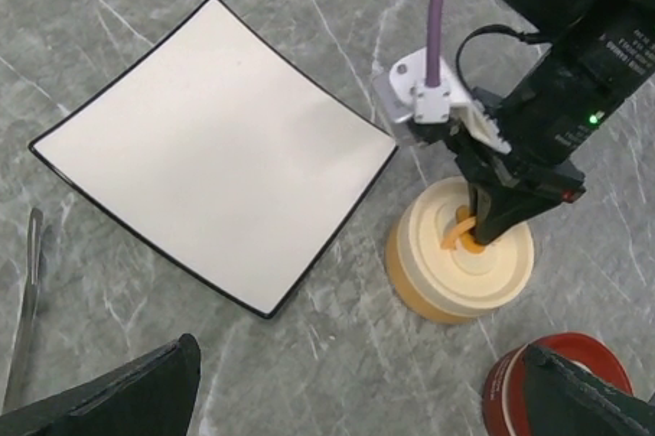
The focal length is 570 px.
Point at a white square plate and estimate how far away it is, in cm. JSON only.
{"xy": [212, 147], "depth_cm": 46.4}
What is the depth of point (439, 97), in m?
0.298
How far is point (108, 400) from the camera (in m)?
0.101
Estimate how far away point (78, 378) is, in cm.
39.1
